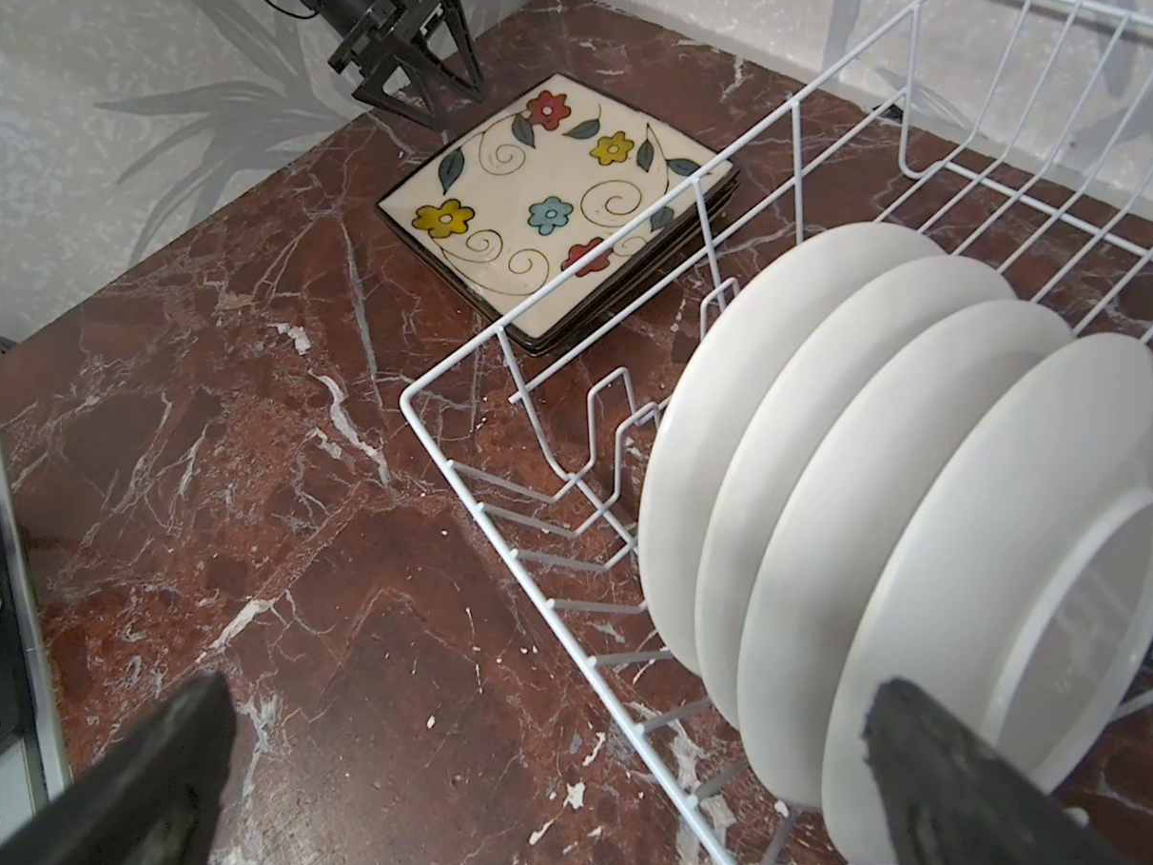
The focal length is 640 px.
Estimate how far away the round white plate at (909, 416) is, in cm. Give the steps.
Physical size ~ 16.3 cm
Edges: (747, 753), (992, 302)
Apparent size = sqrt((992 - 747)**2 + (753 - 302)**2) = 513 px
Distance = focal length * physical size / apparent size = 640 * 16.3 / 513 = 20.3 cm
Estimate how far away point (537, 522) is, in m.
0.379
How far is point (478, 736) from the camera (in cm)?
33.3
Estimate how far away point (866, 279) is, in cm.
22.7
